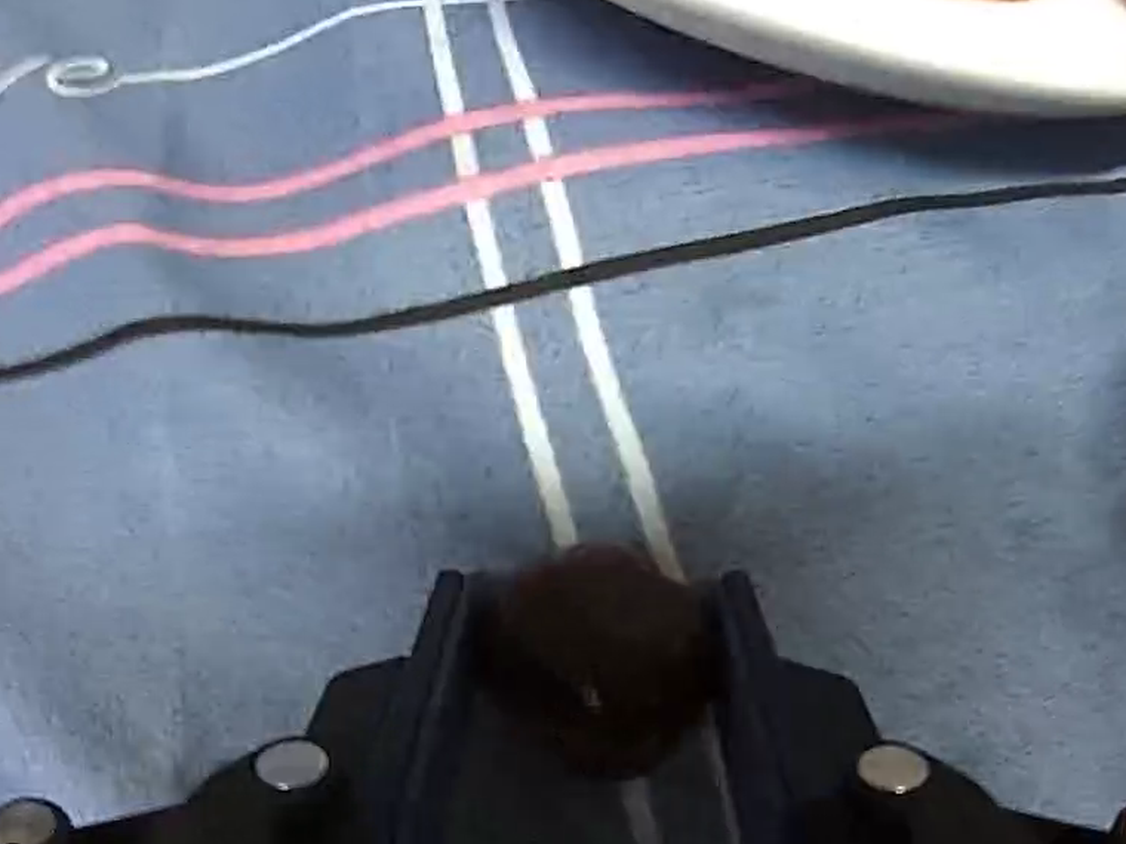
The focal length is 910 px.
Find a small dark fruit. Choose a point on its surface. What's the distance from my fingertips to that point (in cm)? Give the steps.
Where the fingertips would meet: pixel (586, 600), depth ≈ 13.1 cm
Small dark fruit: pixel (596, 677), depth ≈ 10.5 cm
Ahead = object depth - fingertip depth = 10.5 - 13.1 = -2.6 cm
Right of the fingertips ≈ 0.1 cm
Down from the fingertips ≈ 0.3 cm
Total distance = √(ahead² + right² + down²) = √((-2.6)² + 0.1² + 0.3²) = 2.6 cm
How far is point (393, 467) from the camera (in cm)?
13.7
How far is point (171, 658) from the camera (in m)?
0.123
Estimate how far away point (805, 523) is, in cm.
13.4
